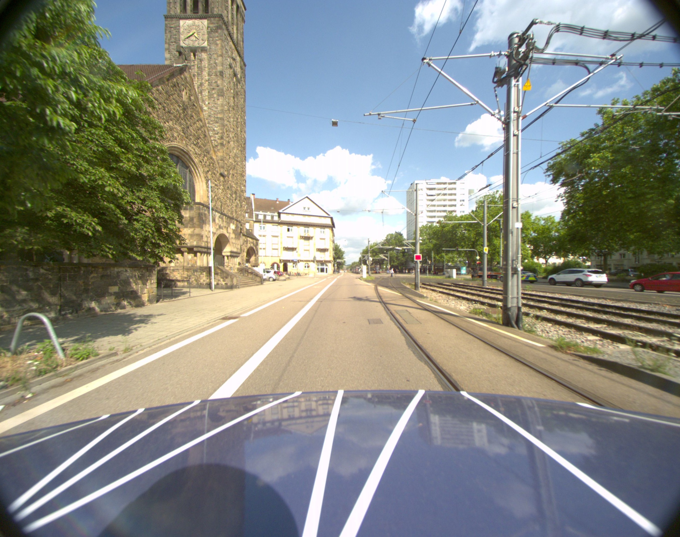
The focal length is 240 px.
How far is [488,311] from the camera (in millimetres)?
9899

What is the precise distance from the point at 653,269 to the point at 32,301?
43254 mm

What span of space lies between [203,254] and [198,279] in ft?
7.34

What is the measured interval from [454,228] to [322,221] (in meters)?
37.6

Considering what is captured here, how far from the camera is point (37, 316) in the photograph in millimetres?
6571

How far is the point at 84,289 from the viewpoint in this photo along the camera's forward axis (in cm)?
773

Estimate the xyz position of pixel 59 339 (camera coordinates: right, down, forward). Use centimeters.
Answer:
(-681, 166, 576)

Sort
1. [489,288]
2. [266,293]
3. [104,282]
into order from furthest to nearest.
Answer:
[489,288]
[266,293]
[104,282]

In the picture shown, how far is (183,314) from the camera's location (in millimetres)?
9150

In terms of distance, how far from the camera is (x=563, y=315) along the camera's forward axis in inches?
331

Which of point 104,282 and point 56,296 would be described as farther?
point 104,282

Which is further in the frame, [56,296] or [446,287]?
[446,287]

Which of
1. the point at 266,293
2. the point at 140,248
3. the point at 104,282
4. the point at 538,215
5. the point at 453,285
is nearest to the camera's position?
the point at 104,282

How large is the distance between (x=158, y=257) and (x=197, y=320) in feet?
13.7

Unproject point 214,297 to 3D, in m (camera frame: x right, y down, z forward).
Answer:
(-7.50, 1.54, 14.18)

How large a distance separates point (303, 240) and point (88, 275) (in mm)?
65028

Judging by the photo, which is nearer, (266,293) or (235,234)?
(266,293)

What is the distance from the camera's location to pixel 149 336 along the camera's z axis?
6181mm

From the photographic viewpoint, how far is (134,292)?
9.55 metres

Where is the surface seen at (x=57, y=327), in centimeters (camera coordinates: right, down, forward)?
(-818, 162, 687)

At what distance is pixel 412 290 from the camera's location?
17.7 m

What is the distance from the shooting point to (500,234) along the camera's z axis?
644 cm

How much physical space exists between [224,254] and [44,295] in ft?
58.0
